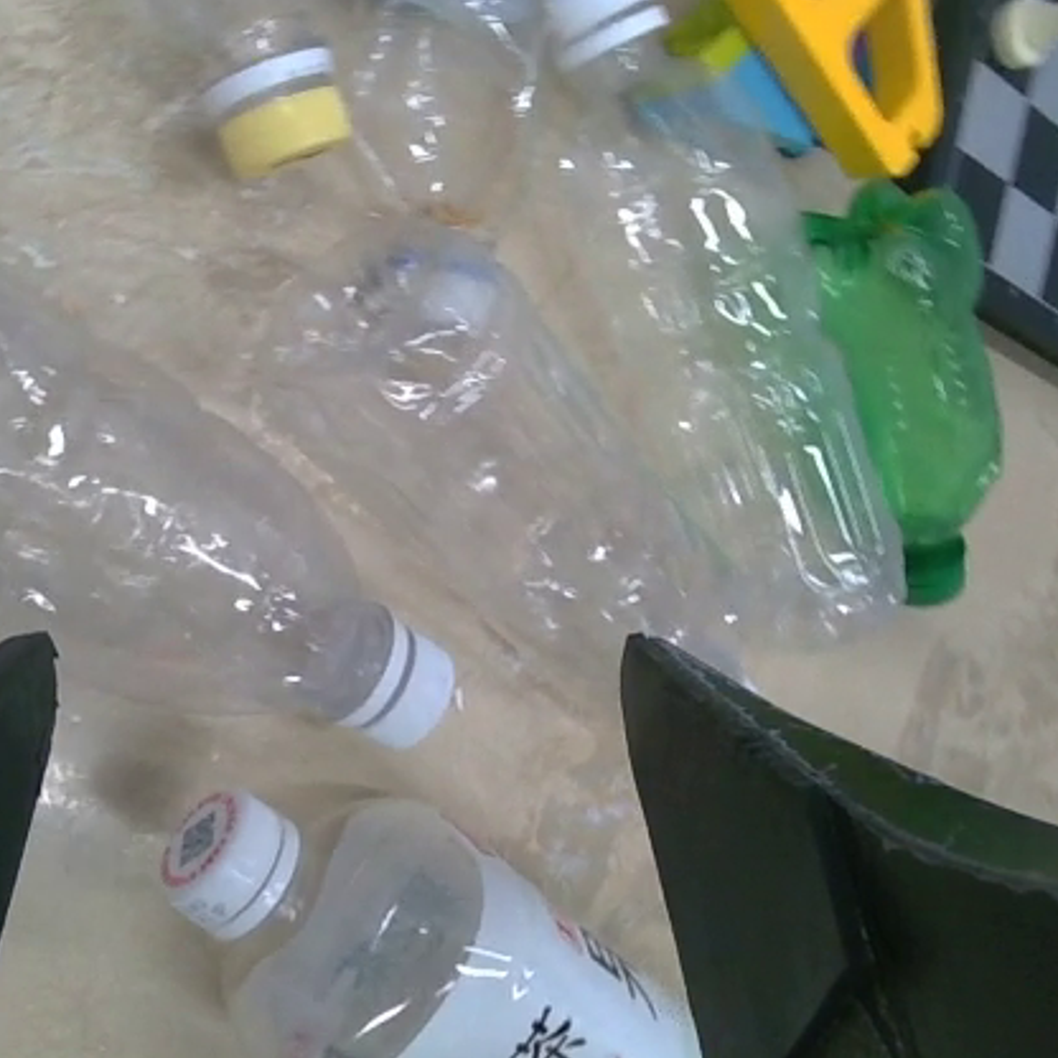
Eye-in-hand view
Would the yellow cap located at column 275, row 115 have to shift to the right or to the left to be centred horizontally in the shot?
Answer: Right.
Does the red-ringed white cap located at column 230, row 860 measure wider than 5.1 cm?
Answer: No.
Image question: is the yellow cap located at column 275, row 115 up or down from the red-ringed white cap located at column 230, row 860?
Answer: Up.
